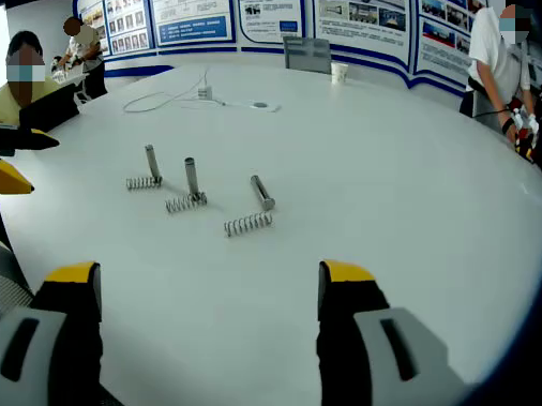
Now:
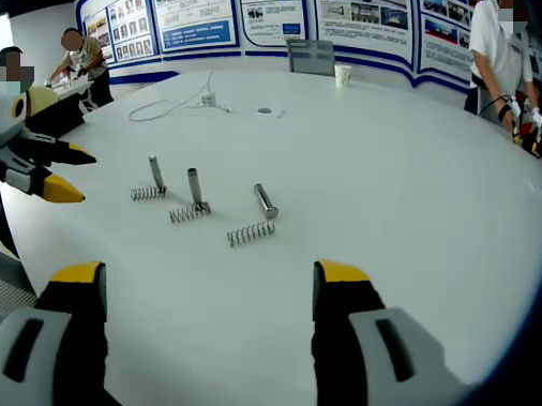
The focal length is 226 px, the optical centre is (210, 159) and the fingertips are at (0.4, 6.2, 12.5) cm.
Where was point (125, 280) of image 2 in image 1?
[120, 272]
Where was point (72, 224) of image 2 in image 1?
[64, 215]
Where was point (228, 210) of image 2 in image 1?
[225, 200]
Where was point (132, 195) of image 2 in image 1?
[127, 185]
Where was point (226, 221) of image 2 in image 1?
[223, 211]
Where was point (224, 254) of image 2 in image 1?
[221, 246]
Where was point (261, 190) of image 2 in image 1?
[258, 181]
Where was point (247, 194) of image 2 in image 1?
[244, 185]
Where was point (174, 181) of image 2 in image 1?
[170, 171]
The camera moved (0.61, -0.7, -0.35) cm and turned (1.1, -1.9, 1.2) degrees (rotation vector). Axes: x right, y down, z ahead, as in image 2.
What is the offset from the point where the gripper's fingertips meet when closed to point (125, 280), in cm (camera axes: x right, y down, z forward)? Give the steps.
Match in image 1: (120, 272)
Lens distortion: too large to triangulate
Depth ≈ 20.1 cm
Right of the camera ≈ -9.0 cm
Down from the camera ≈ 12.8 cm
Offset = (right, down, depth) − fingertips = (-9.0, 12.8, 20.1) − (0.4, 6.2, 12.5) = (-9.4, 6.6, 7.6) cm
Would the fingertips close on that exact spot? no
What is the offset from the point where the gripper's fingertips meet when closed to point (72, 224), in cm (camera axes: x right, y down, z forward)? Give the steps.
Match in image 1: (64, 215)
Lens distortion: too large to triangulate
Depth ≈ 28.0 cm
Right of the camera ≈ -20.6 cm
Down from the camera ≈ 9.7 cm
Offset = (right, down, depth) − fingertips = (-20.6, 9.7, 28.0) − (0.4, 6.2, 12.5) = (-21.0, 3.5, 15.5) cm
Would the fingertips close on that exact spot? no
